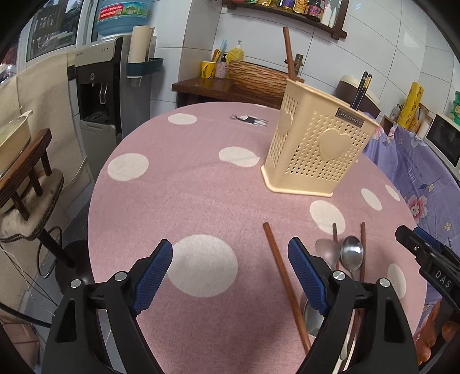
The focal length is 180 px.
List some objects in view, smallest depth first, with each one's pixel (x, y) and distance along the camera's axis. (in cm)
- metal spoon: [351, 254], 17.8 cm
- brown wooden chopstick: [291, 74], 18.2 cm
- beige plastic utensil holder: [317, 137], 19.2 cm
- water dispenser: [113, 93], 52.2 cm
- brown wicker basket: [262, 80], 61.4 cm
- yellow cup: [208, 68], 81.9 cm

